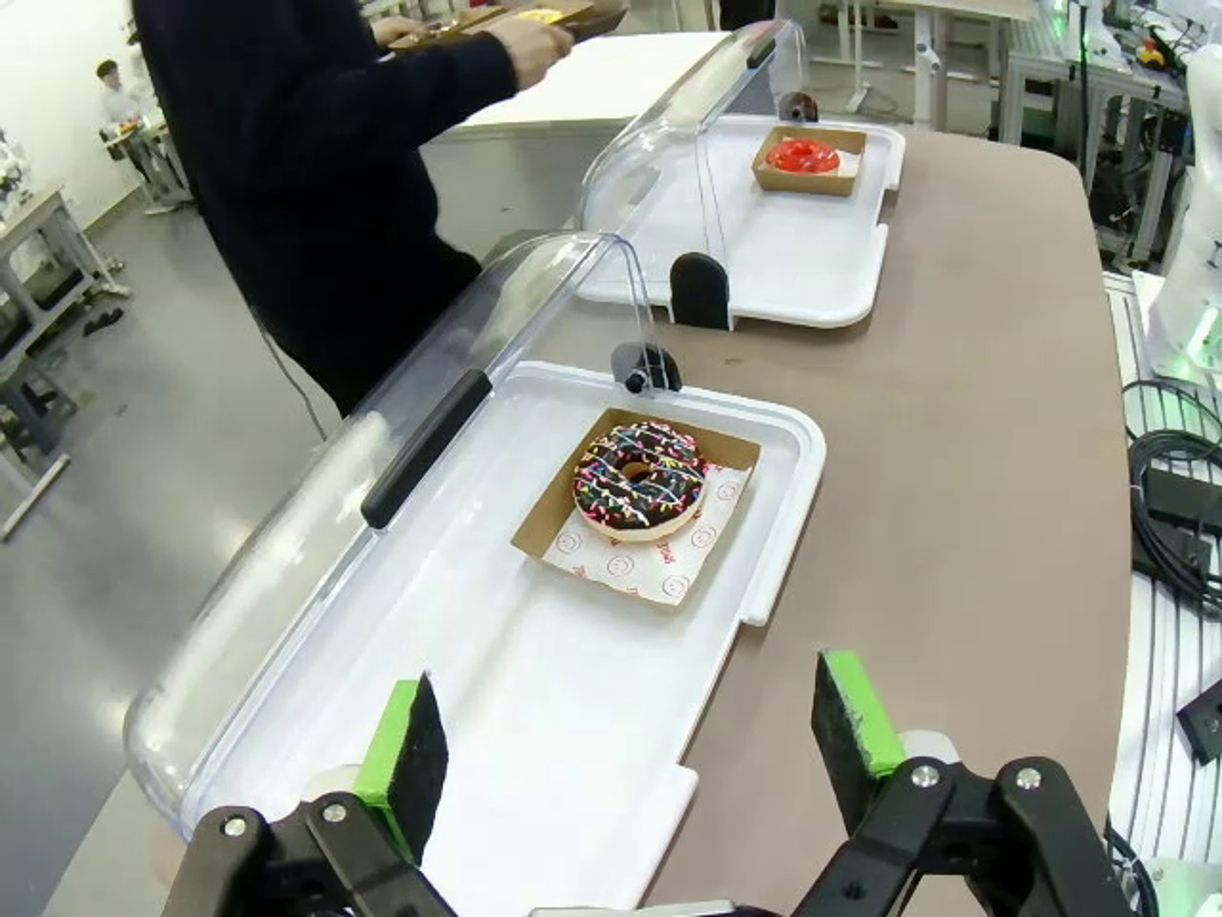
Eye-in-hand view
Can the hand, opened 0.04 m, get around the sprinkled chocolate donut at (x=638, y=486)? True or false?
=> False.
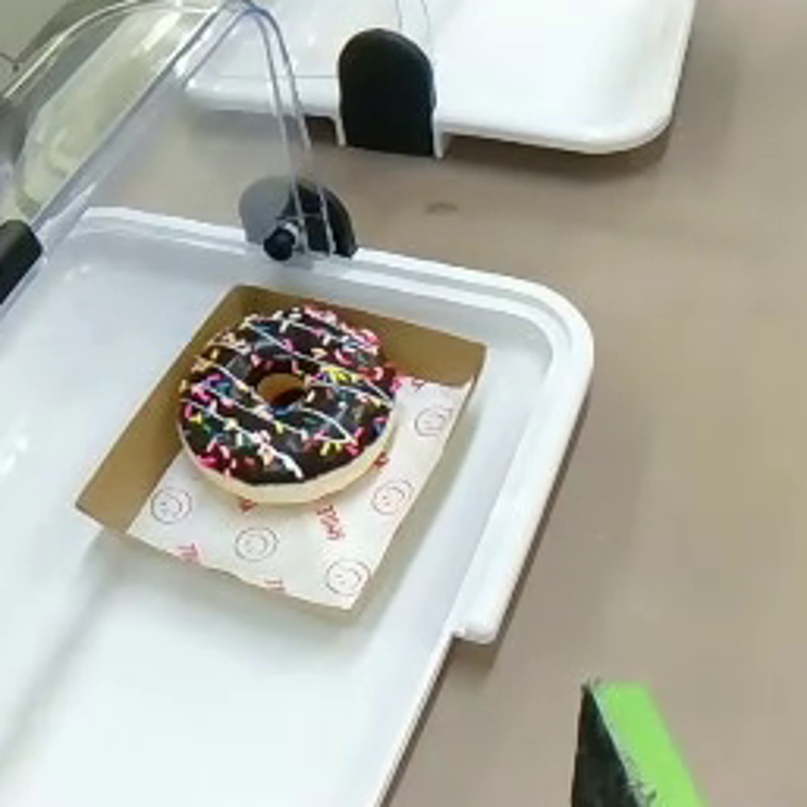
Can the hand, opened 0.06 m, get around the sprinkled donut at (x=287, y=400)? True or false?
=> False.
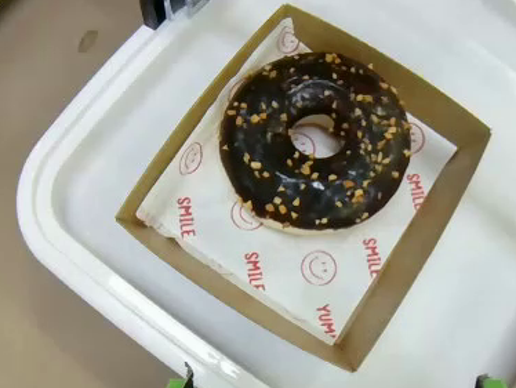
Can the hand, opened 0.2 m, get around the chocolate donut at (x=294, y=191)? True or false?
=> True.
